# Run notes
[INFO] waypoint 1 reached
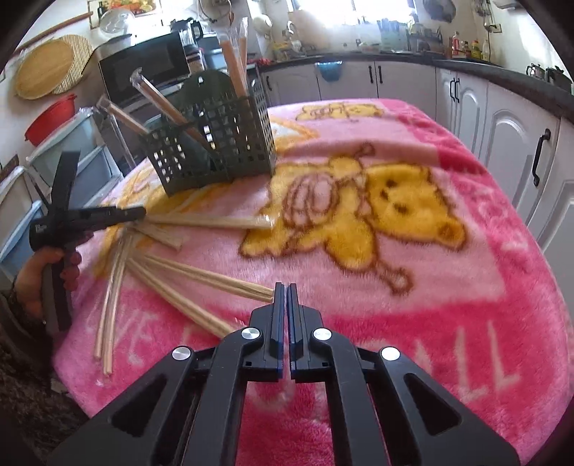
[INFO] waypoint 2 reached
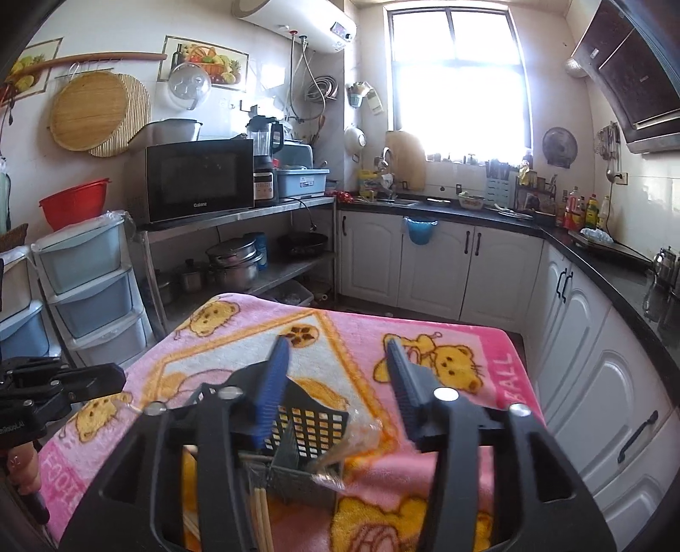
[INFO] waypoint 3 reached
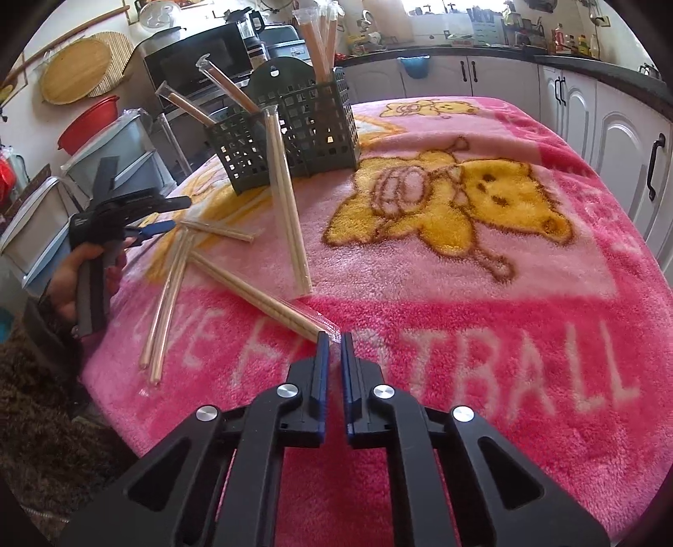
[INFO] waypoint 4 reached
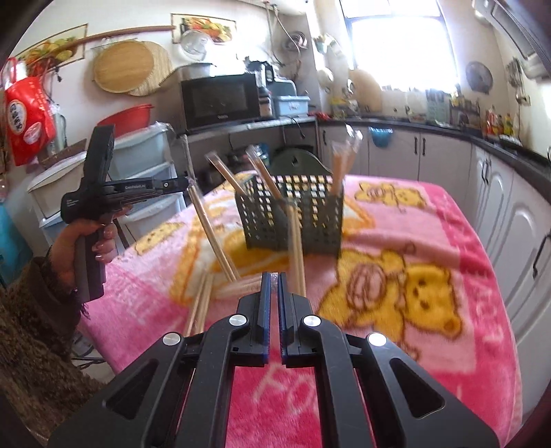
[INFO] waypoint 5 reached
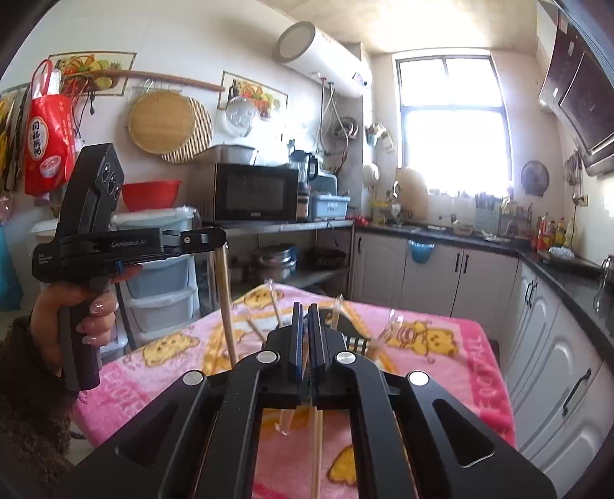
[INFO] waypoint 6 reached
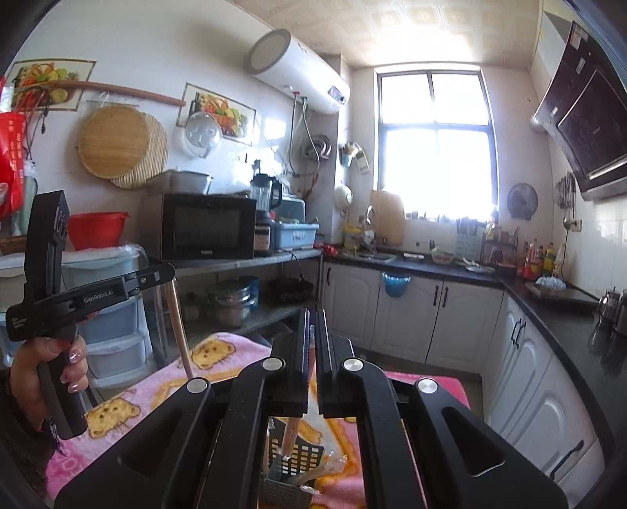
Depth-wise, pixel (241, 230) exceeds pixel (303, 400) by 896 millimetres.
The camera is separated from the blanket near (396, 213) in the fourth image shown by 436 millimetres.
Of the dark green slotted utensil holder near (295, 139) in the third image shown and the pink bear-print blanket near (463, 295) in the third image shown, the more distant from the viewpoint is the dark green slotted utensil holder.
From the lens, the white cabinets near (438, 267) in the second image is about 1426 millimetres away.
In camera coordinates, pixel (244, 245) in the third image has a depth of 232 millimetres.
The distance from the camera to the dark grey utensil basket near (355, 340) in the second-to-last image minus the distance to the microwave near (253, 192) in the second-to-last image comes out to -635 millimetres.
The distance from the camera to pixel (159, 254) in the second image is 1028 millimetres.
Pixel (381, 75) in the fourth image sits 1492 millimetres from the camera.
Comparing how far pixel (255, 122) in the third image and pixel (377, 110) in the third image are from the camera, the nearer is pixel (255, 122) in the third image.
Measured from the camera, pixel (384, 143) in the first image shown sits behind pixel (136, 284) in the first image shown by 76 millimetres.
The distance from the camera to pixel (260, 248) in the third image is 219 millimetres.
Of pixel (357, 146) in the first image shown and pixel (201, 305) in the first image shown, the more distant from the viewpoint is pixel (357, 146) in the first image shown.
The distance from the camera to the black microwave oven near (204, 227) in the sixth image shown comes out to 869 millimetres.
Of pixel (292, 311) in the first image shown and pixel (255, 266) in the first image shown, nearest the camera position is pixel (292, 311) in the first image shown.
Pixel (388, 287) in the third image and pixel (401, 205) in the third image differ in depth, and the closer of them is pixel (388, 287) in the third image.
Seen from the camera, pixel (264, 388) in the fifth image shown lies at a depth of 68 millimetres.
